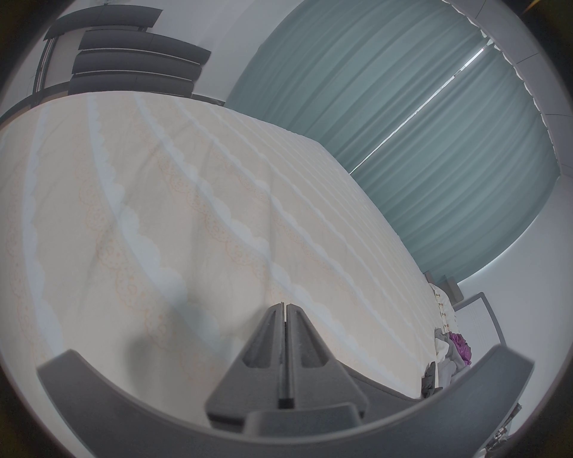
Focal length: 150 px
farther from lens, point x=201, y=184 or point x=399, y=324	Point x=399, y=324.
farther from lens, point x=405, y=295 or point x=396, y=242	Point x=396, y=242.
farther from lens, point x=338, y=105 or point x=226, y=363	Point x=338, y=105.
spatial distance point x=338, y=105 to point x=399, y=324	154 cm.
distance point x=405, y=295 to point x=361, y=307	30 cm.
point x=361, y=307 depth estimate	19 cm.
